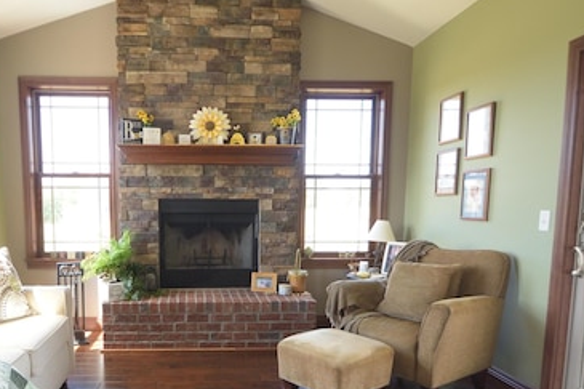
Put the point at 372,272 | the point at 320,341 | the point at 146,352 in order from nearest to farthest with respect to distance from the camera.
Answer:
the point at 320,341 < the point at 146,352 < the point at 372,272

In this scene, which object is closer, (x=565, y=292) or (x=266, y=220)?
(x=565, y=292)

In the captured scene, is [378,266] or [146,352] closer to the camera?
[146,352]

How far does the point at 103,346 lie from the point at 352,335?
7.08 feet

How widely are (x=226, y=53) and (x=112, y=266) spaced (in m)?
2.23

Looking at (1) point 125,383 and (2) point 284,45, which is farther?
(2) point 284,45

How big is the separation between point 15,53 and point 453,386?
4.66 metres

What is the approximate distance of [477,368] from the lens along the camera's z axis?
2944mm

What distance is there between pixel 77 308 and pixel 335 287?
241cm

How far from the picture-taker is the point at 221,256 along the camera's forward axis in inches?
168

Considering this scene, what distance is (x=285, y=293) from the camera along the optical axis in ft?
13.2

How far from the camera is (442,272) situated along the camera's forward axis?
3.01m

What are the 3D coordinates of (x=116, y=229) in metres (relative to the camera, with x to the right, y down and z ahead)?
(-1.77, 0.35, 4.15)

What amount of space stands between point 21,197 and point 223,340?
7.89 ft

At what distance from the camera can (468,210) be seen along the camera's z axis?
3601 millimetres

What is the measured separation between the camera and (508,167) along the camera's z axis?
128 inches

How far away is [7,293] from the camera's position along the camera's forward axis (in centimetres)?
245

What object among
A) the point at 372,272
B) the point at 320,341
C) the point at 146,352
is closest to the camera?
the point at 320,341

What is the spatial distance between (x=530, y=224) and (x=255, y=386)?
201 centimetres

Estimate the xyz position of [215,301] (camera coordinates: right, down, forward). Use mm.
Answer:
(-675, 938, 3683)

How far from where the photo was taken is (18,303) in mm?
2483

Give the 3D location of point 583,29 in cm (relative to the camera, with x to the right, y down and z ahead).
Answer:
(148, -83, 278)

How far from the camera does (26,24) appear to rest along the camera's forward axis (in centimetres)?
387
